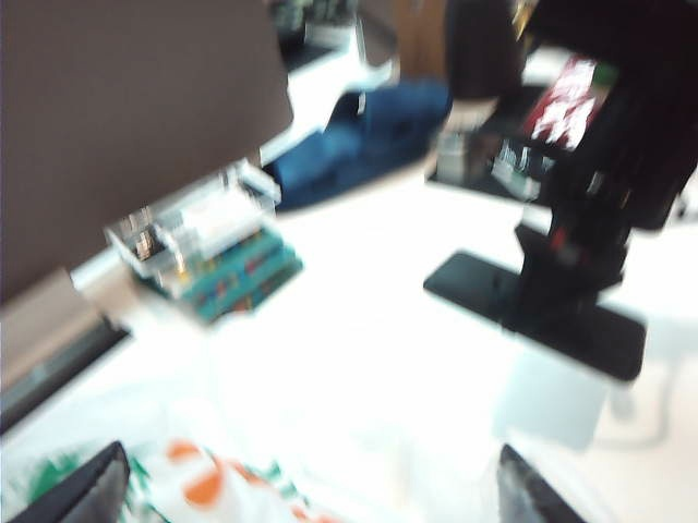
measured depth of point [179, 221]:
0.562 m
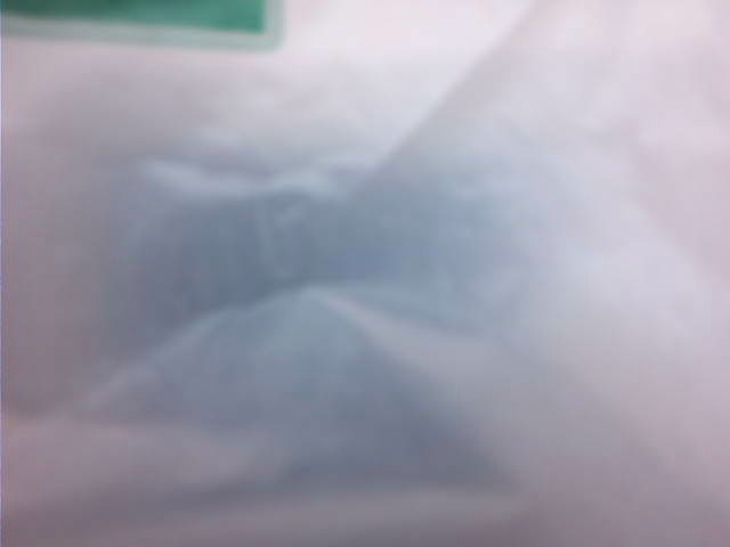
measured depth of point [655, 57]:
0.197 m
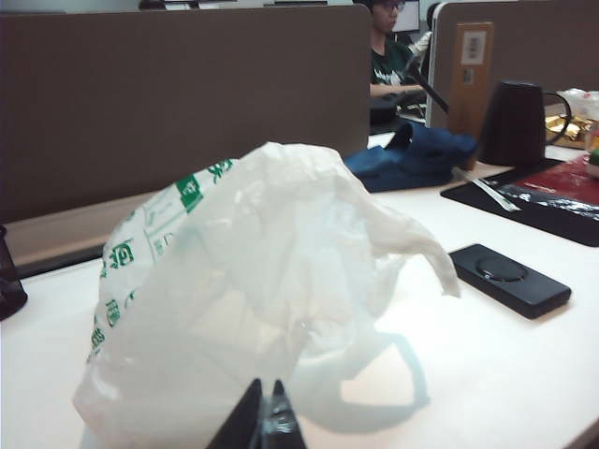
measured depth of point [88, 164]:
0.706 m
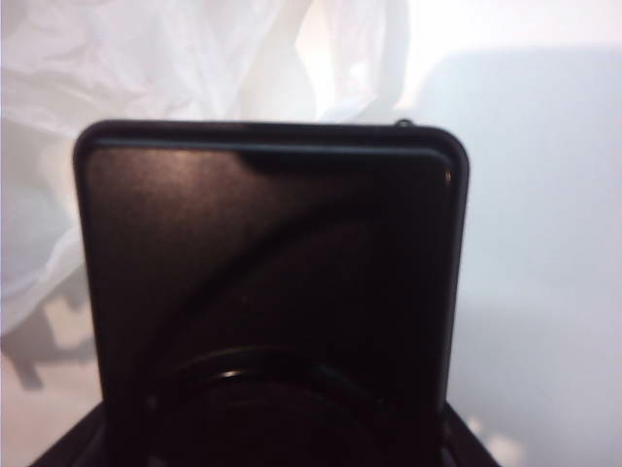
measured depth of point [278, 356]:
0.082 m
